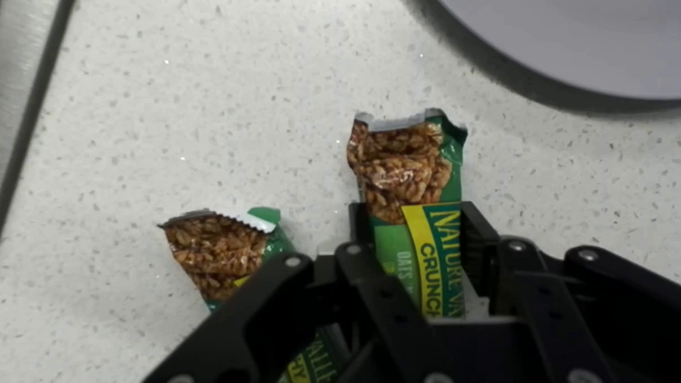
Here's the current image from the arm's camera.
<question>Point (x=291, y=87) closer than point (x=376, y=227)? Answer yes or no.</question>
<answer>No.</answer>
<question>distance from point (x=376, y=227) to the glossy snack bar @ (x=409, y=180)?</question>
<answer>22 millimetres.</answer>
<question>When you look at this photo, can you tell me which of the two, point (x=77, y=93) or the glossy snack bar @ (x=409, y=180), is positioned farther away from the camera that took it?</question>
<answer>Point (x=77, y=93).</answer>
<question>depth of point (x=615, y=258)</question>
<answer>120 millimetres.</answer>
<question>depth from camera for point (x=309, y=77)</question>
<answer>183 millimetres.</answer>
